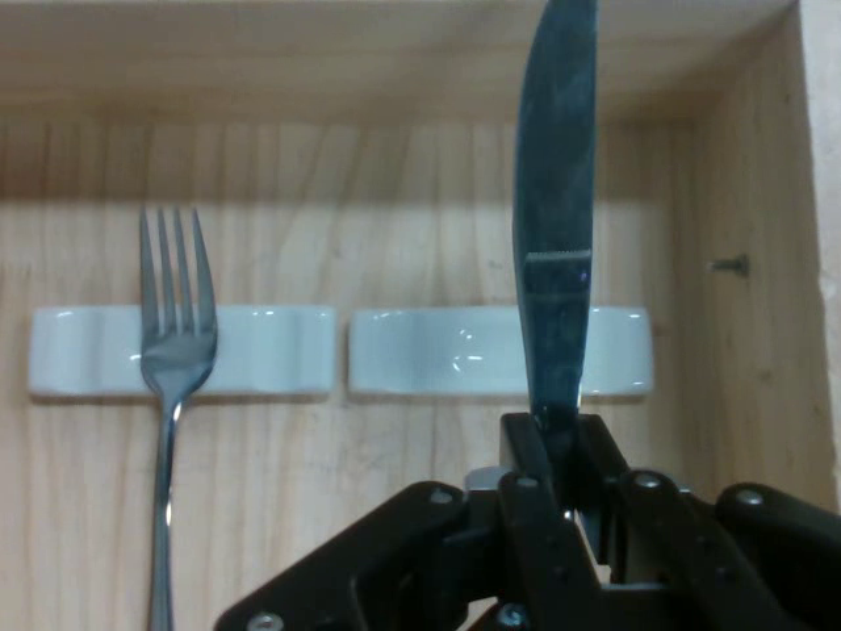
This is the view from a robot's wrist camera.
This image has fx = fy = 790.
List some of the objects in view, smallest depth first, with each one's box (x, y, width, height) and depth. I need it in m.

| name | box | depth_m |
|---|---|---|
| metal screw | [736, 489, 27, 17] | 0.133 |
| metal screw | [430, 488, 23, 17] | 0.135 |
| metal screw | [635, 473, 26, 16] | 0.137 |
| metal screw | [707, 254, 42, 23] | 0.270 |
| silver fork | [141, 210, 77, 421] | 0.295 |
| white ceramic cutlery rest | [350, 306, 304, 91] | 0.296 |
| white ceramic cutlery rest | [29, 305, 307, 92] | 0.298 |

